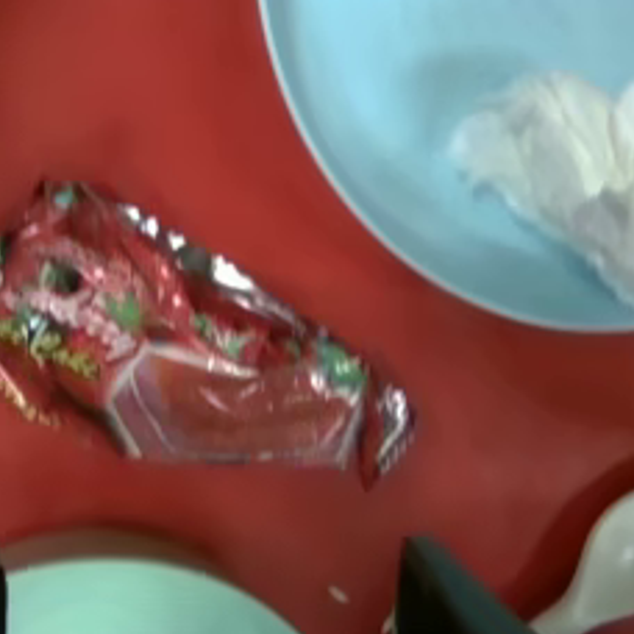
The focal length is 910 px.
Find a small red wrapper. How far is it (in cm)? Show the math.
Pixel: (145, 354)
Opposite edges: (114, 447), (224, 260)
Apparent span = √((224 − 114)² + (447 − 260)²) = 217 px
Physical span ≈ 5.3 cm
Distance from the camera = focal length × physical span / apparent span = 910 × 5.3 / 217 = 22.2 cm
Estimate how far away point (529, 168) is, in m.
0.211
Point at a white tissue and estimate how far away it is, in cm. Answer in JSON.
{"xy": [585, 159], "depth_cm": 20.5}
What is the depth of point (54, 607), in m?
0.230
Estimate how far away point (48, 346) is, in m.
0.206
